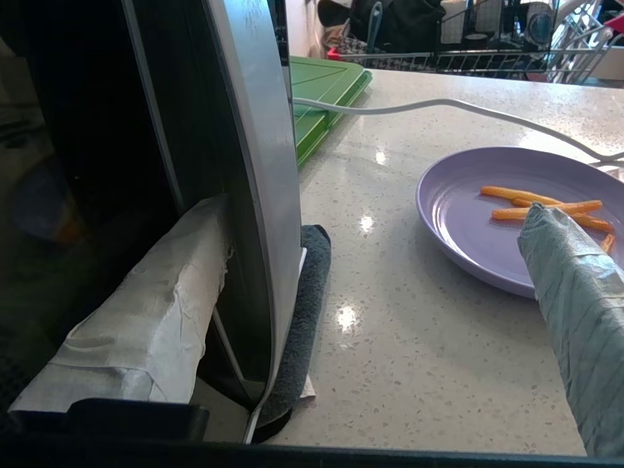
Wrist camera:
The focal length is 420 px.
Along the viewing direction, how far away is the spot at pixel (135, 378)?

2.7 inches

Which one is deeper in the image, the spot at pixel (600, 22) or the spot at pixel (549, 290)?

The spot at pixel (600, 22)

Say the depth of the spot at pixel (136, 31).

3.9 inches

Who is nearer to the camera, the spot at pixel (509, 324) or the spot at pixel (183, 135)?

The spot at pixel (183, 135)

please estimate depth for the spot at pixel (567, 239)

4.0 inches

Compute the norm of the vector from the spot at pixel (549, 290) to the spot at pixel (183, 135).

4.1 inches

